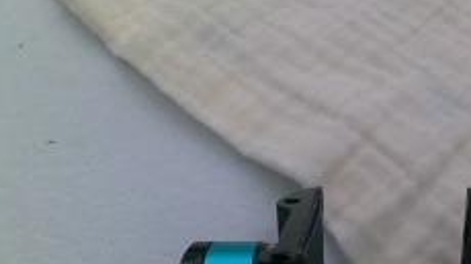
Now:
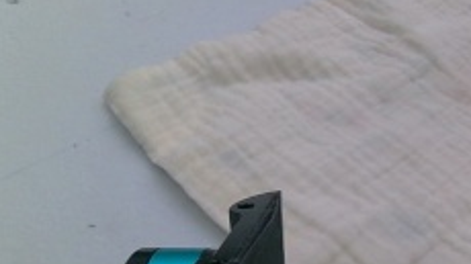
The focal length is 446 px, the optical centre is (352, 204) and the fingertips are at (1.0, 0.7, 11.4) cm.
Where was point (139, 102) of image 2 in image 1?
out of view
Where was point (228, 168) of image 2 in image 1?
[206, 50]
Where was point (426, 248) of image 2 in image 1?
out of view
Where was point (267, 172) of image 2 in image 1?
[257, 50]
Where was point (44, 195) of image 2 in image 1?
out of view
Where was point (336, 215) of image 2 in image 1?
[353, 95]
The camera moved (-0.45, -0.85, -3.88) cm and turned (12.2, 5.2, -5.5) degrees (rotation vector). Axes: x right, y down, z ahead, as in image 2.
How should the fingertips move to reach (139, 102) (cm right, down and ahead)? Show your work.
Same point in image 1: out of view, so can't triangulate
Depth by eye ≈ 20.2 cm
Right of the camera = (x - centre x) · depth / focal length = (139 - 352) · 20.2 / 446 = -9.6 cm
Down from the camera = (y - centre y) · depth / focal length = (102 - 204) · 20.2 / 446 = -4.6 cm
From the fingertips = (right, down, depth) - fingertips = (-9.6, -4.6, 20.2) - (1.0, 0.7, 11.4) = (-10.6, -5.3, 8.8) cm
Would closing now pinch that exact spot? no
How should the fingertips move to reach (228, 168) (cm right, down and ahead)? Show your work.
Same point in image 1: (206, 50)
Lens distortion: small
Without the rotation = (206, 50) rotated by (-12.2, -5.2, 5.5) degrees = (180, 132)
Parallax in x = 180 - 228 = -48 px
Pixels from centre = 180 - 352 = -172 px
Depth = (focal length · move right - pixels from centre · move ahead) / parallax = (446 · (-0.45) - (-172) · (-3.88)) / (-48) = (-200.7 - 667.36) / (-48) = -868.06 / (-48) = 18.1 cm
Right of the camera = (x - centre x) · depth / focal length = (228 - 352) · 18.1 / 446 = -5.0 cm
Down from the camera = (y - centre y) · depth / focal length = (168 - 204) · 18.1 / 446 = -1.5 cm
From the fingertips = (right, down, depth) - fingertips = (-5.0, -1.5, 18.1) - (1.0, 0.7, 11.4) = (-6.0, -2.2, 6.7) cm
Would closing now pinch that exact spot? no
